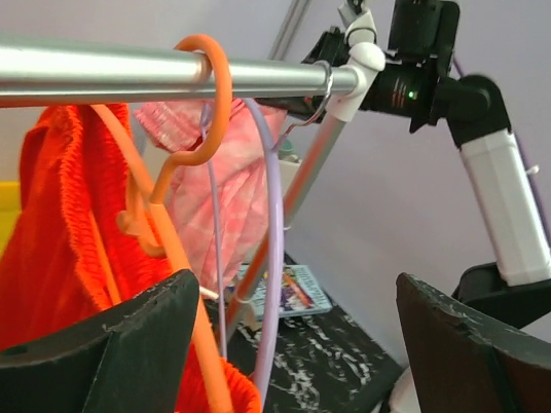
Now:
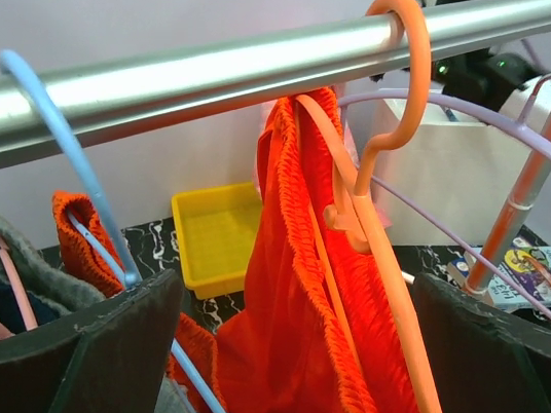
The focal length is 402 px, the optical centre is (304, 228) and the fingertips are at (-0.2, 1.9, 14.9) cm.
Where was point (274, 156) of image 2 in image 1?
[49, 156]
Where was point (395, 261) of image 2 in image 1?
[190, 266]
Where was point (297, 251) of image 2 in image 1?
[80, 255]
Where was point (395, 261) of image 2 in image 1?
[191, 266]
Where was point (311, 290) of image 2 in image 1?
[97, 295]
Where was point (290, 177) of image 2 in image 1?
[73, 180]
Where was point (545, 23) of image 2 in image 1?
[304, 88]
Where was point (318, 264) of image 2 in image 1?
[100, 271]
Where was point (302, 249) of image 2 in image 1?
[85, 254]
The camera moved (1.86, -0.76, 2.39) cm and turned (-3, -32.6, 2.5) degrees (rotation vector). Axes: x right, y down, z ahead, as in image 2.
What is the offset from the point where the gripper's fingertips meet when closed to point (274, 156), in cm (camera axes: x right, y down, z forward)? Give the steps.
In image 1: (49, 156)
Lens distortion: too large to triangulate
Depth by eye ≈ 33.1 cm
Right of the camera = (x − centre x) × depth / focal length = (274 − 304) × 33.1 / 402 = -2.5 cm
Down from the camera = (y − centre y) × depth / focal length = (156 − 228) × 33.1 / 402 = -5.9 cm
Offset = (right, down, depth) − fingertips = (-2.5, -5.9, 33.1) − (-0.2, 1.9, 14.9) = (-2.3, -7.8, 18.2) cm
If I closed now, would that point be between the fingertips? no
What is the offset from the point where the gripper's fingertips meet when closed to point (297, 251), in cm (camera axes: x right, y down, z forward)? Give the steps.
In image 1: (80, 255)
Lens distortion: small, but the shift is too small to rely on once the turn is undone
Depth by eye ≈ 23.7 cm
Right of the camera = (x − centre x) × depth / focal length = (297 − 304) × 23.7 / 402 = -0.4 cm
Down from the camera = (y − centre y) × depth / focal length = (251 − 228) × 23.7 / 402 = 1.4 cm
Offset = (right, down, depth) − fingertips = (-0.4, 1.4, 23.7) − (-0.2, 1.9, 14.9) = (-0.2, -0.5, 8.8) cm
If I closed now, would that point be between the fingertips? no
